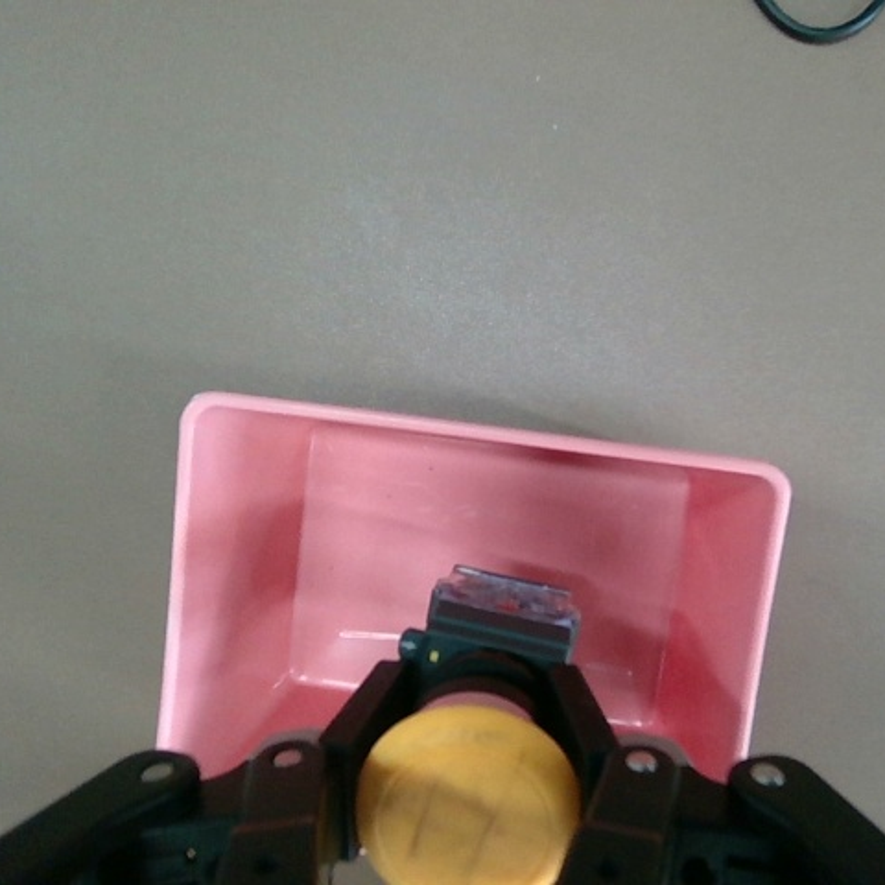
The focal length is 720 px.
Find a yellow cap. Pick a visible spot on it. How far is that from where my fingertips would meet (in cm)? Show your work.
Where the fingertips would meet: pixel (483, 705), depth: about 16.4 cm
Yellow cap: pixel (465, 791), depth: about 11.7 cm
Forward = object depth - fingertip depth = 11.7 - 16.4 = -4.7 cm
Right of the fingertips: about 0.0 cm
Down from the fingertips: about -0.3 cm
Total distance = sqrt(forward^2 + right^2 + down^2) = sqrt((-4.7)^2 + 0.0^2 + (-0.3)^2) = 4.7 cm
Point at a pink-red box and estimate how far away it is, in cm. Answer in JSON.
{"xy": [327, 515], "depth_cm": 23.6}
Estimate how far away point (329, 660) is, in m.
0.241
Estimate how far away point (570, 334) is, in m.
0.232
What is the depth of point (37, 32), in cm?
22.8
